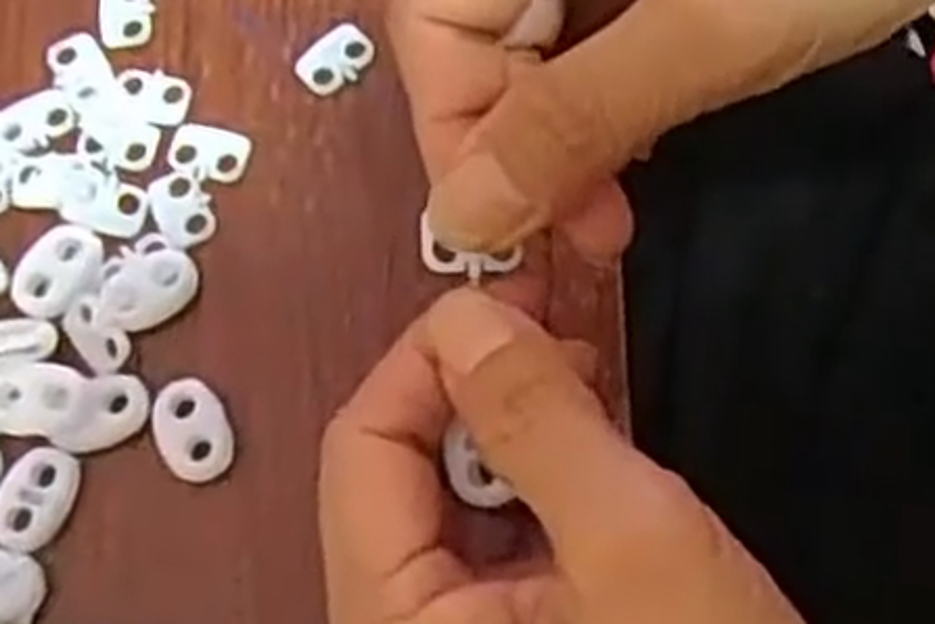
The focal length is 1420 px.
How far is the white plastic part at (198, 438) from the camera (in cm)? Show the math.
Opposite edges: (192, 377), (192, 485)
Actual size ≈ 2.4 cm
Size in pixels = 485 − 377 = 108 px
Depth = focal length × actual size / size in pixels = 1420 × 2.4 / 108 = 31.6 cm
